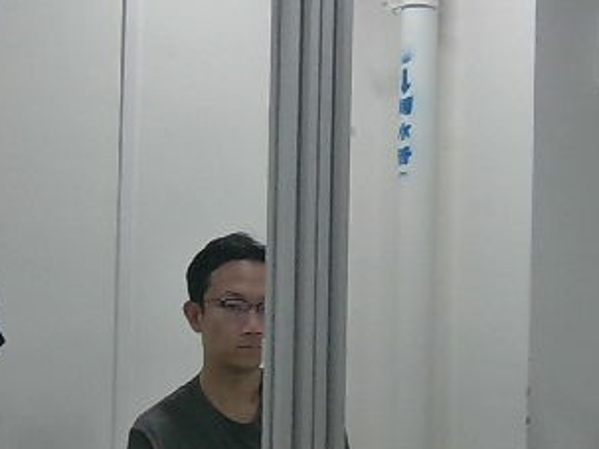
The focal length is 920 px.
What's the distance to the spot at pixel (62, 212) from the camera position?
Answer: 8.4 feet.
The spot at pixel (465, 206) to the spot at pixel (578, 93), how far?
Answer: 1.5 feet.
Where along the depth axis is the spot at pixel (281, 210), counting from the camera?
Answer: 2.3 feet.
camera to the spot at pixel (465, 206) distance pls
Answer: 9.1 feet.
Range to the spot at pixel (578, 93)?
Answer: 8.9 feet.
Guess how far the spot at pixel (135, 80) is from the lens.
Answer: 8.8 feet.
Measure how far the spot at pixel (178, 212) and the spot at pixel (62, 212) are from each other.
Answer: 1.1 feet.
